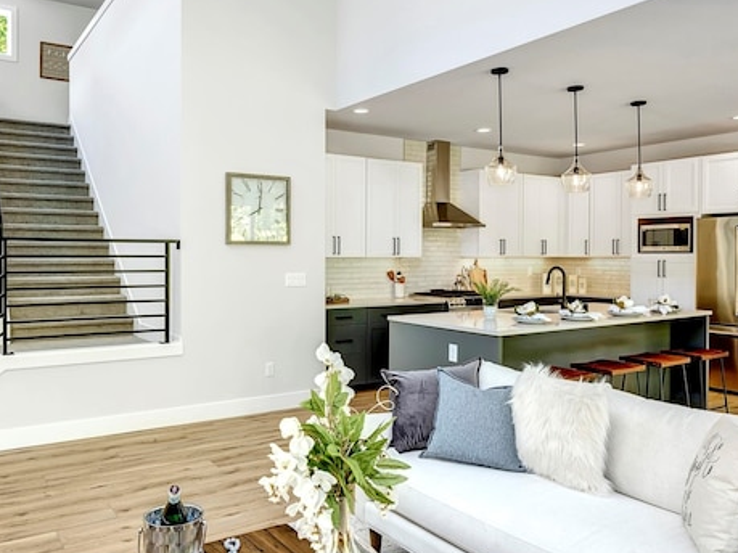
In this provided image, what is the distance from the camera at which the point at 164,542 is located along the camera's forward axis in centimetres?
169

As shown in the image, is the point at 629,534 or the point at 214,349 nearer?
the point at 629,534

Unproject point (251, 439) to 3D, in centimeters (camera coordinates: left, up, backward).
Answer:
(86, -119, -445)

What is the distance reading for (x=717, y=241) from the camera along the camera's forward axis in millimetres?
6533

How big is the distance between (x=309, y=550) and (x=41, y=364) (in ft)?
10.1

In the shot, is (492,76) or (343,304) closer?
(492,76)

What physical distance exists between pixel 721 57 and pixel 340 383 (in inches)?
172

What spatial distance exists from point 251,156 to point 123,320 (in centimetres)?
196

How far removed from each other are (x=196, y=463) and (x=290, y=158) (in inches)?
107

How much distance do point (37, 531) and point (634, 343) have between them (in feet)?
15.7

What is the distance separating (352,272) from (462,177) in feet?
6.68

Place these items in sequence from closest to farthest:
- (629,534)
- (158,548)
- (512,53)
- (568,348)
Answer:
(158,548) → (629,534) → (512,53) → (568,348)

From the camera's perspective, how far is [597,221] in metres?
8.14

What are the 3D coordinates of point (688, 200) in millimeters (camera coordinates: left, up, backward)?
(-3399, 818, -6836)

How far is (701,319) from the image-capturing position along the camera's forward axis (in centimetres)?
592

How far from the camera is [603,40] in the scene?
4.05 metres

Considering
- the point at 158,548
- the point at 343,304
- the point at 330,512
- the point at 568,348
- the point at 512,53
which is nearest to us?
the point at 330,512

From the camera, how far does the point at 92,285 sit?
5.83 meters

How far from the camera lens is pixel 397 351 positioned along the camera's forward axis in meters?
5.07

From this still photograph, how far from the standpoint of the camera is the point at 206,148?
486 cm

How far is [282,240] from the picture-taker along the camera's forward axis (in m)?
5.29

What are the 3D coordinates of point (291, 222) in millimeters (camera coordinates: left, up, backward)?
(686, 475, -5361)

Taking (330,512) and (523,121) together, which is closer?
(330,512)
